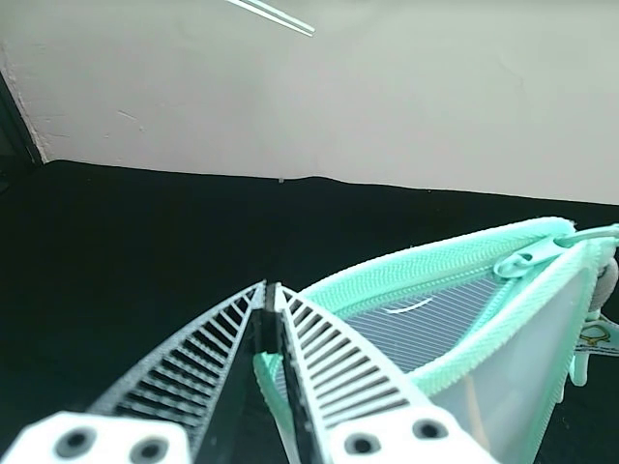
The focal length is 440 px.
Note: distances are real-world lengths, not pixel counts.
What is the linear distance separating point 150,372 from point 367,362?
47 mm

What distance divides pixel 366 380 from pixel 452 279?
4.20 inches

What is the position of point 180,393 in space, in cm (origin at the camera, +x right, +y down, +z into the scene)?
(-2.5, 3.5, 9.2)

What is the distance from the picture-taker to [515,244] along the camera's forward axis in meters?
0.195

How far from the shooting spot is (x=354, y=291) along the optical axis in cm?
17.1

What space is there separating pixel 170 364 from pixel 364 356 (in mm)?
43

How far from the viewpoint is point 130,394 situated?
0.089 metres

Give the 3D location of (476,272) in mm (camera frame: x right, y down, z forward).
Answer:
(76, 20, 190)

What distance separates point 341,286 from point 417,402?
8.4cm

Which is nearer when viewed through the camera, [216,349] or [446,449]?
[446,449]

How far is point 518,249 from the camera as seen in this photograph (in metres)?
0.195

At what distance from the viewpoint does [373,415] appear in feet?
0.279

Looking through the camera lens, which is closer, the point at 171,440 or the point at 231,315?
the point at 171,440

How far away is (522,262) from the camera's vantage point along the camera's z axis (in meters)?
0.189

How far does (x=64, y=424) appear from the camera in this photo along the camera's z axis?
7.4 centimetres

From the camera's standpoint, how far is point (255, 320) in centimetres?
12.7
